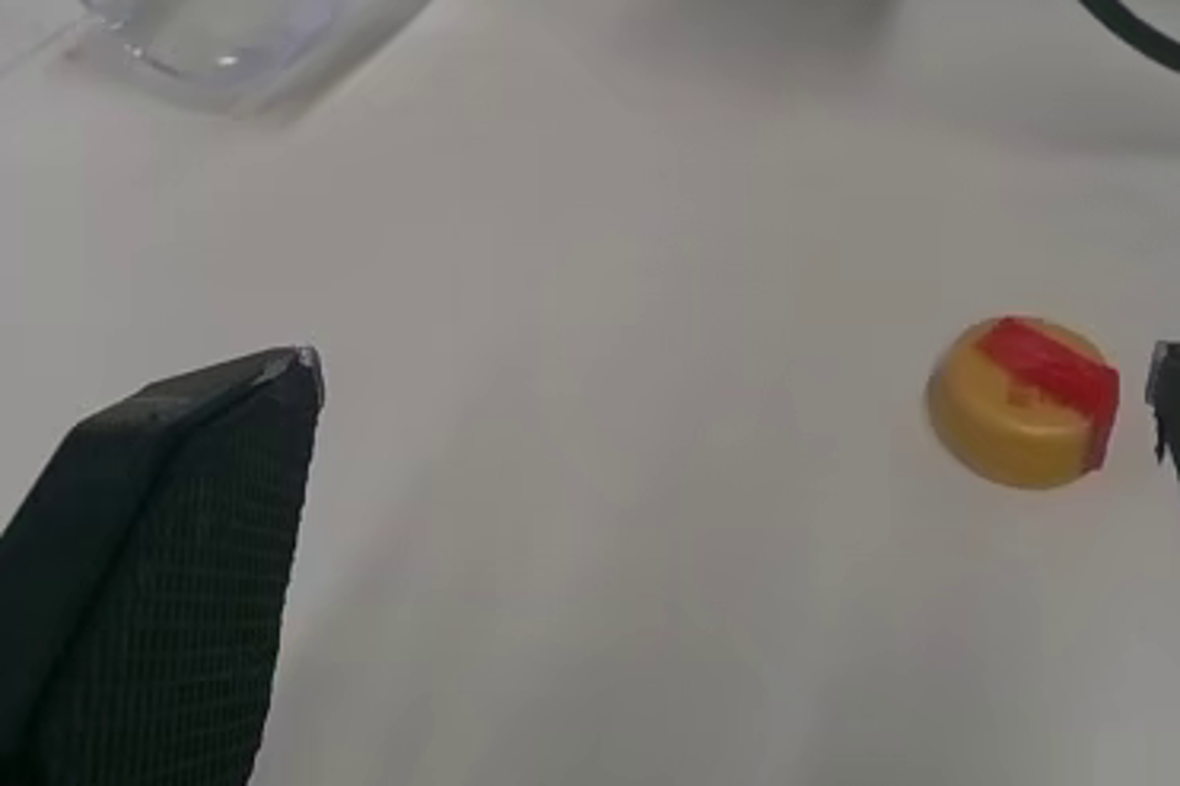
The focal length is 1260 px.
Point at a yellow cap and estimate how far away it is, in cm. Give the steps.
Position in the image: (1022, 399)
Edge pixels: (930, 404), (1114, 404)
Apparent span = 1114 - 930 = 184 px
Real span ≈ 3.1 cm
Distance from the camera = focal length * real span / apparent span = 1260 * 3.1 / 184 = 21.2 cm
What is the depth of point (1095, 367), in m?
0.21
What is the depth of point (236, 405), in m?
0.09
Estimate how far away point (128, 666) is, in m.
0.07
